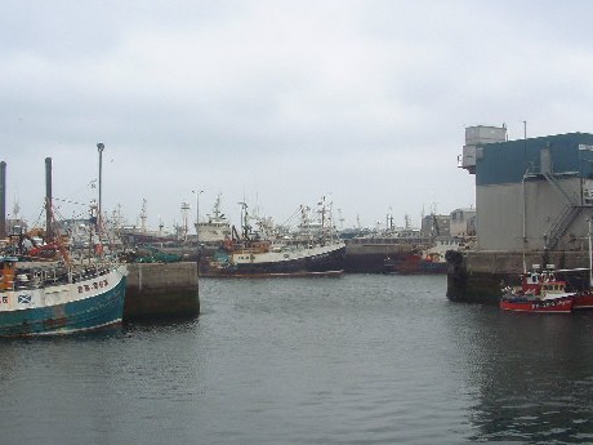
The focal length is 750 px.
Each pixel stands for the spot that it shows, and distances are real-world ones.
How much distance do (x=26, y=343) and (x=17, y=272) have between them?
8.84 m

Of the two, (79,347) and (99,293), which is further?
(99,293)

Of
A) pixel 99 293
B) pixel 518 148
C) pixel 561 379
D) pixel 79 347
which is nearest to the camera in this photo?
pixel 561 379

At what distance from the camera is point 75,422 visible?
22030 mm

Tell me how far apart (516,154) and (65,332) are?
41.6m

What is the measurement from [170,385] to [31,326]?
17.8 metres

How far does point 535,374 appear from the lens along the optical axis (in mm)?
28938

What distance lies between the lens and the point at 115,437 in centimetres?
2027

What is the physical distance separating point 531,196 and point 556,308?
50.8ft

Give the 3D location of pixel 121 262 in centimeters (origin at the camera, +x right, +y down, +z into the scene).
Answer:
(-1282, 294, 5524)

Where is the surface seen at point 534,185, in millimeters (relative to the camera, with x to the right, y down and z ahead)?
(20484, -3215, 64672)

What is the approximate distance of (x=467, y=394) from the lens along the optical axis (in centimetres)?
2538

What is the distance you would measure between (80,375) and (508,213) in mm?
45860

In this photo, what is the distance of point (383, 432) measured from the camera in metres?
20.4

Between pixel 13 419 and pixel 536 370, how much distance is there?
19.5 meters

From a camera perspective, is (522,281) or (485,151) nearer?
(522,281)

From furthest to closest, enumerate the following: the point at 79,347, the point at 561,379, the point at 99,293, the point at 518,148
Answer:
the point at 518,148
the point at 99,293
the point at 79,347
the point at 561,379

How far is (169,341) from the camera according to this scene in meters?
40.8

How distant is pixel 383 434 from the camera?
20.2 meters

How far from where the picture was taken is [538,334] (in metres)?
41.0

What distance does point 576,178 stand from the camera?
204ft

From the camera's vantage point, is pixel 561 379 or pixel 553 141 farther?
pixel 553 141

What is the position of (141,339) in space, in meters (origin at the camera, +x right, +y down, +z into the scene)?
(-8.51, 6.43, 41.15)
